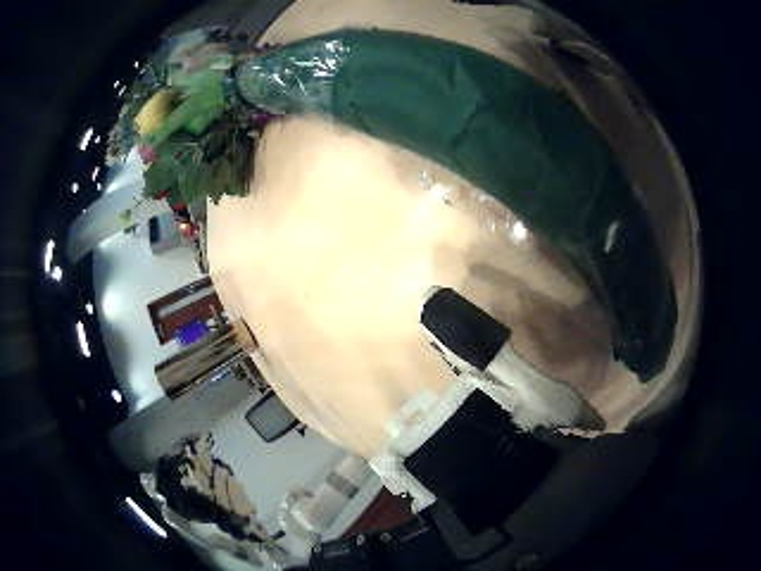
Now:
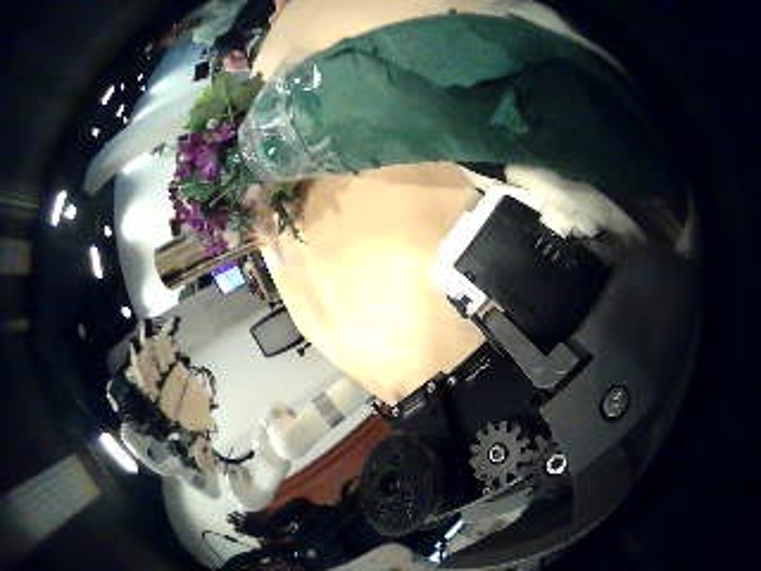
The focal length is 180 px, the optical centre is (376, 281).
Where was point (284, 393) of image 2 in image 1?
[294, 475]
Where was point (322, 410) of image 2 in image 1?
[337, 486]
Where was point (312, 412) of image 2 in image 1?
[329, 490]
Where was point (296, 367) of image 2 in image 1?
[298, 447]
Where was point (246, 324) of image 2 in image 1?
[240, 412]
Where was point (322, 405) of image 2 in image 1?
[335, 482]
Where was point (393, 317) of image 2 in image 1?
[369, 419]
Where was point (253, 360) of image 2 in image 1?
[255, 446]
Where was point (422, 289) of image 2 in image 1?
[379, 408]
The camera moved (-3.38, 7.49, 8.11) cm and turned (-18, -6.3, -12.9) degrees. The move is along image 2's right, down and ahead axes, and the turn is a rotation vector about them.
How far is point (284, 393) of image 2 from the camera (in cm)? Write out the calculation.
Same point in image 1: (294, 475)
Lens distortion: too large to triangulate
Estimated depth ≈ 164.6 cm
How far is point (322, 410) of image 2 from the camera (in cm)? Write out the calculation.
Same point in image 1: (337, 486)
Lens distortion: too large to triangulate
Estimated depth ≈ 37.5 cm
